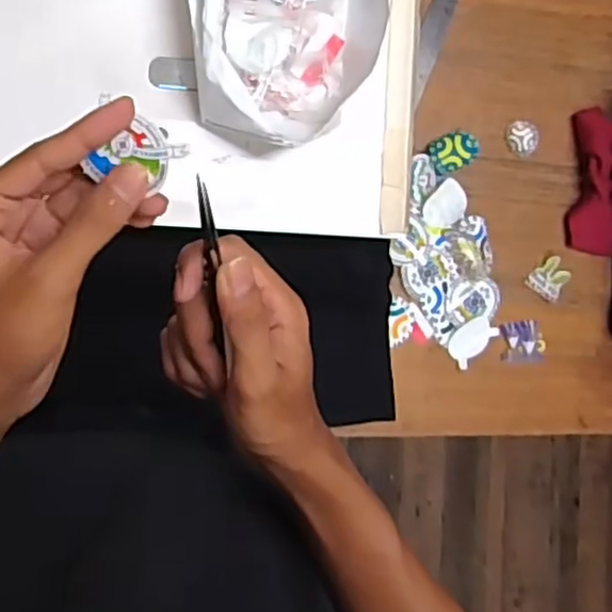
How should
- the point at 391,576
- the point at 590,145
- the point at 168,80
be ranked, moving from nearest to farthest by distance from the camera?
the point at 391,576
the point at 168,80
the point at 590,145

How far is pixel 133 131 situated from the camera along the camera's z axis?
31.0cm

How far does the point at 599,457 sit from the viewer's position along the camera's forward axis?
5.913 feet

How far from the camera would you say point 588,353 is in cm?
85.3

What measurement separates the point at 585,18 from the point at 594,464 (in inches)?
48.51

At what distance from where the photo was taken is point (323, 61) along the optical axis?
0.560m

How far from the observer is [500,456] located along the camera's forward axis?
1.727m

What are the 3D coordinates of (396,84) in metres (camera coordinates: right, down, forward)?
(0.072, -0.187, 0.594)

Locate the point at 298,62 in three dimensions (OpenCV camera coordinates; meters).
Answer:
(-0.008, -0.196, 0.557)

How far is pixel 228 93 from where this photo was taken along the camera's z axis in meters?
0.497

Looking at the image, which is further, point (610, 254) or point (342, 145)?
point (610, 254)

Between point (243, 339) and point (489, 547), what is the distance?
1.552m

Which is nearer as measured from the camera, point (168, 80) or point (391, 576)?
point (391, 576)

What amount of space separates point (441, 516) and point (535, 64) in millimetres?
1145

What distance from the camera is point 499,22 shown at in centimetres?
79.8

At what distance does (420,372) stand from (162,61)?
1.433 feet

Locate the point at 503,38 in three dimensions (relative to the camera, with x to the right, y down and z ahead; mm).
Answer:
(215, -301, 804)

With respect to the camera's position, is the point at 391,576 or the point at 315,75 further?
the point at 315,75

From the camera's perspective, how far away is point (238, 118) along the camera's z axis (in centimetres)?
50.6

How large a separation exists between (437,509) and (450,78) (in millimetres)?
1155

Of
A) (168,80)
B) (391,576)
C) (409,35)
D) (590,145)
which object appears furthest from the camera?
(590,145)

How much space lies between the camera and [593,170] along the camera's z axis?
0.823 metres

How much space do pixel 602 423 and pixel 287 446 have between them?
578mm
